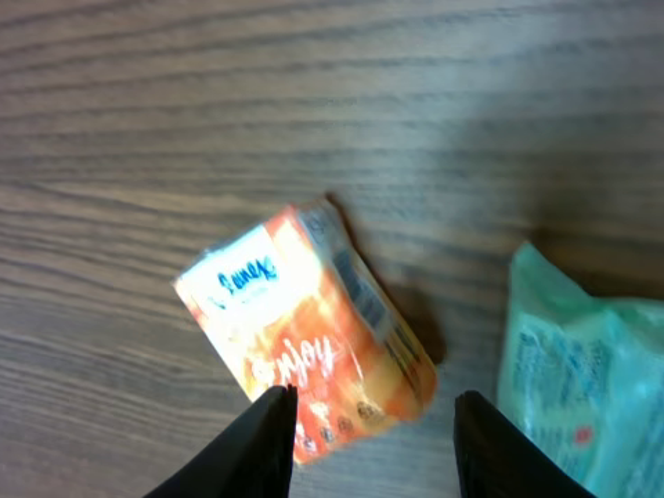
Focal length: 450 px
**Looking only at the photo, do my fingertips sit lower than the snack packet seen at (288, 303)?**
Yes.

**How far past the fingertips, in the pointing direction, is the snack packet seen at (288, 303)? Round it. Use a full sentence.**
The snack packet seen at (288, 303) lies ahead of the gripper tips, along the gripper axis, by 3 cm.

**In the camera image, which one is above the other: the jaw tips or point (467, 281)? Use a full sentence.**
In the camera image, point (467, 281) is above the jaw tips.

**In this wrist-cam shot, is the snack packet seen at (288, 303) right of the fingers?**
no

